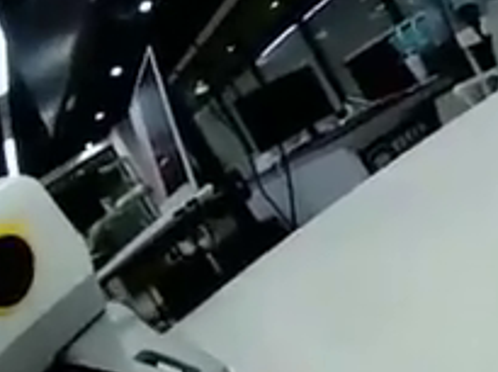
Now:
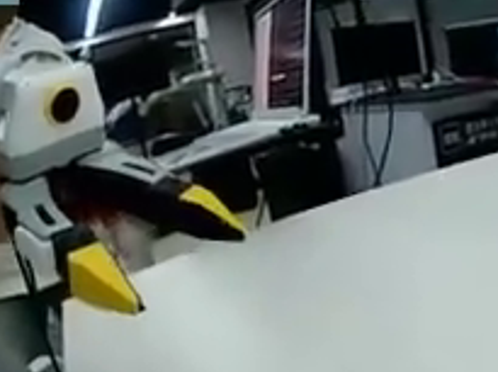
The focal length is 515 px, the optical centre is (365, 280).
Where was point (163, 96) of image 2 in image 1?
[104, 224]
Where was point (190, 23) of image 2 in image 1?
[108, 147]
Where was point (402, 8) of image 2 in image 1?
[298, 58]
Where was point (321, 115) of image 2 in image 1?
[214, 184]
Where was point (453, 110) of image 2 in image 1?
[374, 133]
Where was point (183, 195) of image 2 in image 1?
moved
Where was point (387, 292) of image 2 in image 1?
[296, 347]
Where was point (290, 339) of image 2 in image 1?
out of view
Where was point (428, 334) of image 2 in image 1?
out of view
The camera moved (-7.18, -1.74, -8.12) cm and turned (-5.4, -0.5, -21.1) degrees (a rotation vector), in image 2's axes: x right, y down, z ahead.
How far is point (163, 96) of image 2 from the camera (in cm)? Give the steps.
Same point in image 1: (104, 224)
Lens distortion: too large to triangulate
Estimated depth: about 372.0 cm
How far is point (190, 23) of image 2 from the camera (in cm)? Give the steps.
Same point in image 1: (108, 147)
Lens distortion: too large to triangulate
Estimated depth: about 433.1 cm
